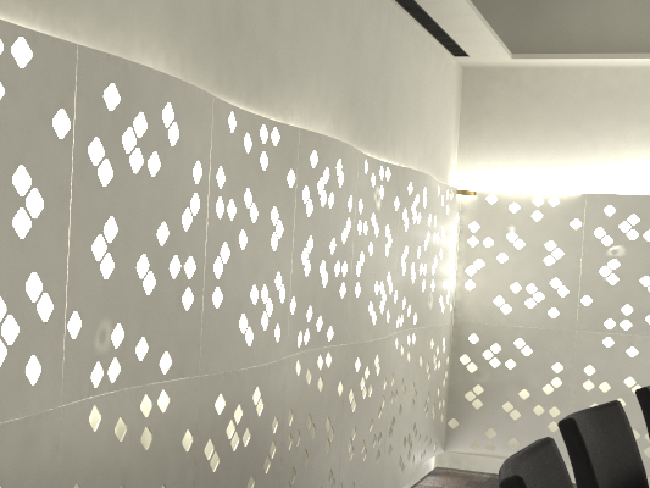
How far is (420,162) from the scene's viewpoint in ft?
15.6

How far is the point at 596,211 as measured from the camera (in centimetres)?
513

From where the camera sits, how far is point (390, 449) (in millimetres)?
4550

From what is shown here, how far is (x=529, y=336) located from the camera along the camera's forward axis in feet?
17.1

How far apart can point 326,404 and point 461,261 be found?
6.61 ft

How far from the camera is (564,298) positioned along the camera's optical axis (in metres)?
5.17

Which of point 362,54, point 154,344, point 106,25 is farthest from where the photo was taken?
point 362,54

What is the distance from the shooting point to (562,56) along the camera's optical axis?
5120 mm

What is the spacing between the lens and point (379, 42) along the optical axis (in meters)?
4.03

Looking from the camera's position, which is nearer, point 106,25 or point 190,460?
point 106,25

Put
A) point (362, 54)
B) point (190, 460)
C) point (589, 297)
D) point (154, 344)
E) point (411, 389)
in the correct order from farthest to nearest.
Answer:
point (589, 297) > point (411, 389) > point (362, 54) > point (190, 460) > point (154, 344)

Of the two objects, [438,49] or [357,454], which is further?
[438,49]

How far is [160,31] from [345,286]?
1.42m

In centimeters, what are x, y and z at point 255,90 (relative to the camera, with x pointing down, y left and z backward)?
(-41, 19, -291)

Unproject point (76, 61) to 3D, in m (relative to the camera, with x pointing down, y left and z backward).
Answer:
(-0.32, 0.44, -1.94)

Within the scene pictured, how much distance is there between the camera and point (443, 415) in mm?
5289

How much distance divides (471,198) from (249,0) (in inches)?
106

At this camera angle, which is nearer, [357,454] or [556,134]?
[357,454]

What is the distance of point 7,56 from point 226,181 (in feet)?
2.96

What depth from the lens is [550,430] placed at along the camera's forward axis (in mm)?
5183

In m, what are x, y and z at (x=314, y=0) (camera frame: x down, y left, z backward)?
(-0.73, 0.03, -3.32)

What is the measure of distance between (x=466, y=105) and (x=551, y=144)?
47cm

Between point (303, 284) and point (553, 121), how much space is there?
8.42ft
